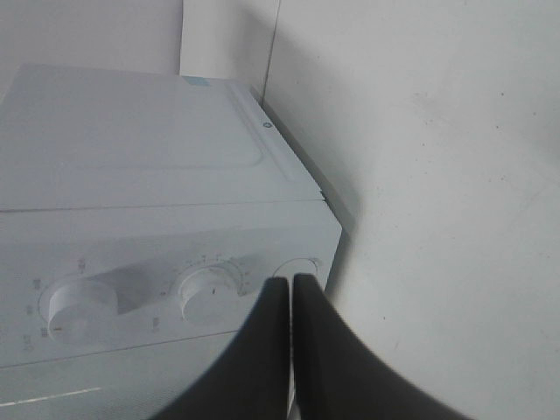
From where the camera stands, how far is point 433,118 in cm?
24.8

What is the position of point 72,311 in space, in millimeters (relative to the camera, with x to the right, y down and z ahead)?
(-120, 68, 255)

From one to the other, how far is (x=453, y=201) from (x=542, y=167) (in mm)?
51

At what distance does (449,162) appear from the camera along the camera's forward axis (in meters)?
0.235

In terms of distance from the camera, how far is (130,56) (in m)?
0.827

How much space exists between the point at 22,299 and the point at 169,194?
0.100 meters

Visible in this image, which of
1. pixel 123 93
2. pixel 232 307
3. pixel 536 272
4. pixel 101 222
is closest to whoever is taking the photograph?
pixel 536 272

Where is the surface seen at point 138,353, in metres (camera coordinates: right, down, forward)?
(-0.098, 0.109, 0.303)

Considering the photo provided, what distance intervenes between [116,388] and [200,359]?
61 mm

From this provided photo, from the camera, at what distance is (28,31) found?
2.454 ft

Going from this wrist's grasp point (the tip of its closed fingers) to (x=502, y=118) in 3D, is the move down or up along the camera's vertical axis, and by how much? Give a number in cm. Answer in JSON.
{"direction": "up", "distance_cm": 6.7}

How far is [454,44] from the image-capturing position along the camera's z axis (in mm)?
238

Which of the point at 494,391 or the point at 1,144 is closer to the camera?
the point at 494,391

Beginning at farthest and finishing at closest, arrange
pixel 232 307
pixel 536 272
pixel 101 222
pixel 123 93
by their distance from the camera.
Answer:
pixel 123 93
pixel 232 307
pixel 101 222
pixel 536 272

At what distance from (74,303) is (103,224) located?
5.0cm

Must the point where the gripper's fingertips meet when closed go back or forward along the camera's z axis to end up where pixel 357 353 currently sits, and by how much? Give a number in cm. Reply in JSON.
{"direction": "back", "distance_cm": 4.0}

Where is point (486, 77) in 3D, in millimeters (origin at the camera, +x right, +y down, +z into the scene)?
(101, -57, 216)

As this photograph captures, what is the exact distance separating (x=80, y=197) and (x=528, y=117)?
0.235m

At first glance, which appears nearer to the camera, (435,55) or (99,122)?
(435,55)

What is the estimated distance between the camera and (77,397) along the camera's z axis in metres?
0.310

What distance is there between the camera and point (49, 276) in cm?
24.5

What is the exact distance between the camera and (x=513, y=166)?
19.8 cm

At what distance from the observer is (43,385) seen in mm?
292

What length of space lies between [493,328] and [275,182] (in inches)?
6.89

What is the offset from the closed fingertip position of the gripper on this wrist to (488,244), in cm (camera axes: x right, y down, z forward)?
(9.7, -0.8, 8.7)

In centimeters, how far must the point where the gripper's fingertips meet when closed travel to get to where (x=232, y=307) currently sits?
18.0
